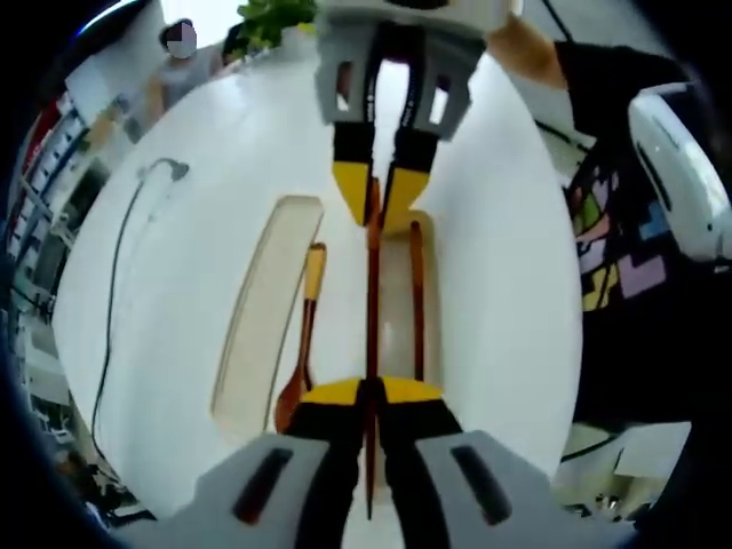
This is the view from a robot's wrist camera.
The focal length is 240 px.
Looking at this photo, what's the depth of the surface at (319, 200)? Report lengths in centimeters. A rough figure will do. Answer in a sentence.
The camera is separated from the surface at (319, 200) by 24 centimeters.

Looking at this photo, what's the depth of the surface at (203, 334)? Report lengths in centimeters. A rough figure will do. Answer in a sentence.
The camera is separated from the surface at (203, 334) by 18 centimeters.

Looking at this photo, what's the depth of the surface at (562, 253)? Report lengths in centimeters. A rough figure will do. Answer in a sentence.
The camera is separated from the surface at (562, 253) by 21 centimeters.

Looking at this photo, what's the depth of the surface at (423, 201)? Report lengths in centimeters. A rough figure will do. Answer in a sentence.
The camera is separated from the surface at (423, 201) by 24 centimeters.

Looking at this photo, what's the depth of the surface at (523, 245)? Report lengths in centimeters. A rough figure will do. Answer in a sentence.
The camera is separated from the surface at (523, 245) by 21 centimeters.

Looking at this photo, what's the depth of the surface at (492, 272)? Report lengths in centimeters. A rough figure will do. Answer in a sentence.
The camera is separated from the surface at (492, 272) by 20 centimeters.

